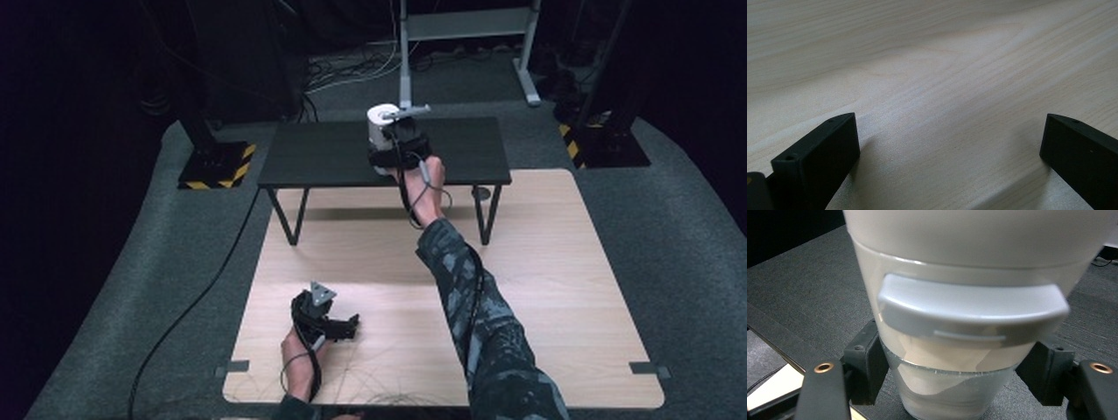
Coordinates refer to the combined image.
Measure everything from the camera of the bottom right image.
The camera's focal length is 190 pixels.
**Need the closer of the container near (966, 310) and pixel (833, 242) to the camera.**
The container near (966, 310).

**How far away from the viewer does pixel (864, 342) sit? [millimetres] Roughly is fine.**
~77 mm.

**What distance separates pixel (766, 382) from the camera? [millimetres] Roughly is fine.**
~337 mm.

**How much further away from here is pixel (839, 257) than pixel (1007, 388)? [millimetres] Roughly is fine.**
~138 mm.

